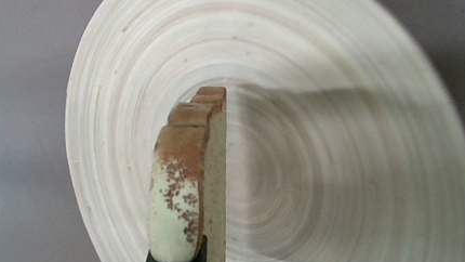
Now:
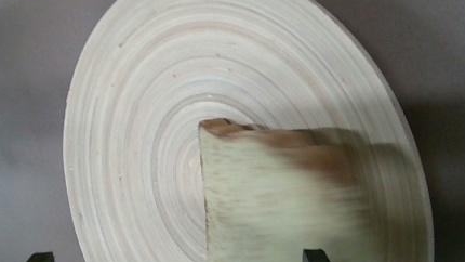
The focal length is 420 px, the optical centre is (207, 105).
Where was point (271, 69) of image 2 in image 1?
[298, 51]
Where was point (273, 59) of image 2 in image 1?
[299, 40]
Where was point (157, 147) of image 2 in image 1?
hidden
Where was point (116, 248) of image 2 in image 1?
[128, 240]
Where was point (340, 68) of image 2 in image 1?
[378, 49]
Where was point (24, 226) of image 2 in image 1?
[23, 219]
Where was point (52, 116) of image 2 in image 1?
[48, 104]
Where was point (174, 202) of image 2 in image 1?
hidden
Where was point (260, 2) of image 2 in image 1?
out of view
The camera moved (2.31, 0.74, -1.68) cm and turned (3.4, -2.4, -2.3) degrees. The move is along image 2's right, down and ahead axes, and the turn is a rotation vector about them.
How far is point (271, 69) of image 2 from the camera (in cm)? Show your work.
In image 1: (298, 51)
Lens distortion: small
With the camera's turn undone = (298, 51) rotated by (-3.4, 2.4, 2.3) degrees = (318, 80)
Shift in x = 318 − 271 = 47 px
Pixels from centre = 318 − 207 = 111 px
Depth = (focal length × move right − pixels from centre × move ahead) ÷ shift = (420 × 2.31 − 111 × (-1.68)) ÷ 47 = (970.2 − (-186.48)) ÷ 47 = 1156.68 ÷ 47 = 24.6 cm
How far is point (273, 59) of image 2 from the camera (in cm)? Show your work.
In image 1: (299, 40)
Lens distortion: small
With the camera's turn undone = (299, 40) rotated by (-3.4, 2.4, 2.3) degrees = (319, 69)
Shift in x = 319 − 273 = 46 px
Pixels from centre = 319 − 207 = 112 px
Depth = (focal length × move right − pixels from centre × move ahead) ÷ shift = (420 × 2.31 − 112 × (-1.68)) ÷ 46 = (970.2 − (-188.16)) ÷ 46 = 1158.36 ÷ 46 = 25.2 cm
